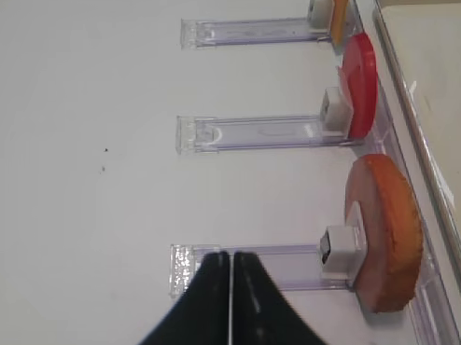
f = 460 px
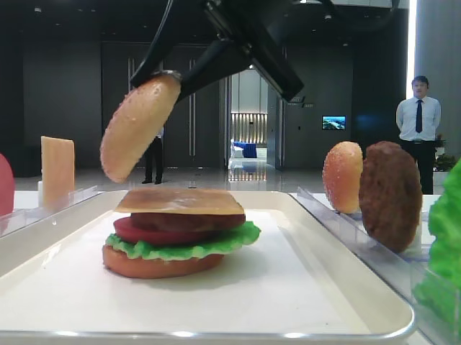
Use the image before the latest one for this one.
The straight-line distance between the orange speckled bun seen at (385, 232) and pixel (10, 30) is 0.46 m.
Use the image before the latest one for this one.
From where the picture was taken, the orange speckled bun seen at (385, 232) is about 0.25 m away.
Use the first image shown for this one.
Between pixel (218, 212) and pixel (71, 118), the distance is 0.17 m.
